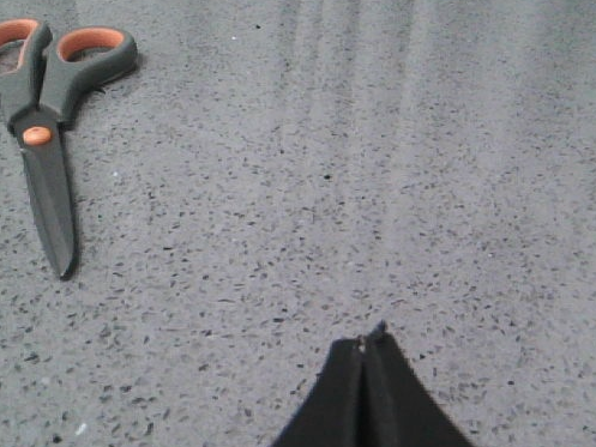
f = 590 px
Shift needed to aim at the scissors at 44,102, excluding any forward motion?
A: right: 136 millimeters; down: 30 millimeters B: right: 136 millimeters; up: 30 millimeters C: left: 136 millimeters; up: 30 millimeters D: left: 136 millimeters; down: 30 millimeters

C

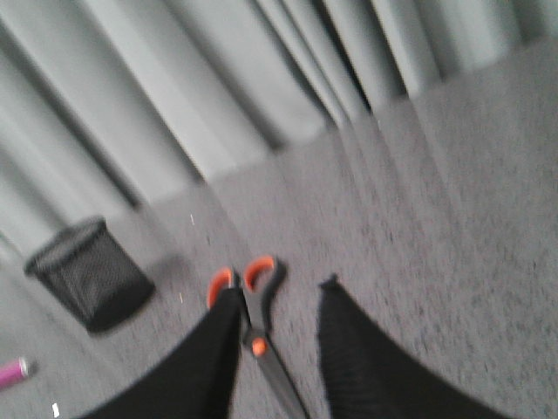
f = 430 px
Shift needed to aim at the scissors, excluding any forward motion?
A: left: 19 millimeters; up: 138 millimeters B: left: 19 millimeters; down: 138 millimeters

B

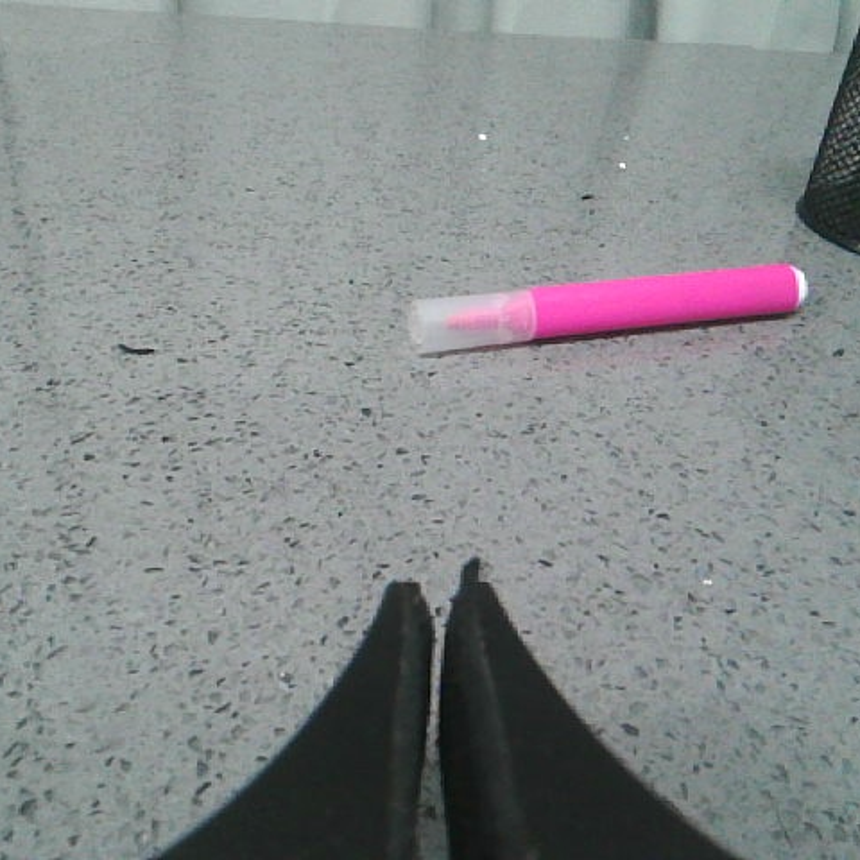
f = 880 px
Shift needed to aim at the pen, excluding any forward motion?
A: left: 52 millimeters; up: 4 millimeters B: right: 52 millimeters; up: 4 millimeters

B

